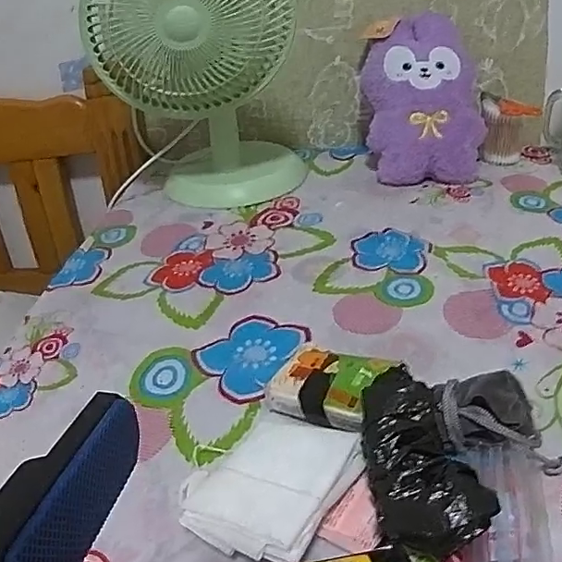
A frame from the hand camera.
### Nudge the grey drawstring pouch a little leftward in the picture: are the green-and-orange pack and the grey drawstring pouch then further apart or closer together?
Closer together.

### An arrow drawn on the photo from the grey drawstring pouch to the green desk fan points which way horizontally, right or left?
Left.

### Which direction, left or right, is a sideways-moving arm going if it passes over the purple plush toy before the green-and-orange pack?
Left.

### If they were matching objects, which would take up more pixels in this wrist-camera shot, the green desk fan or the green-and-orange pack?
The green-and-orange pack.

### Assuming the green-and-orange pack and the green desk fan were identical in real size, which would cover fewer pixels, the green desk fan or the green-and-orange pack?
The green desk fan.

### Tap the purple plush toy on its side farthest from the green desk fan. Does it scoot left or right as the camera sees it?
Left.

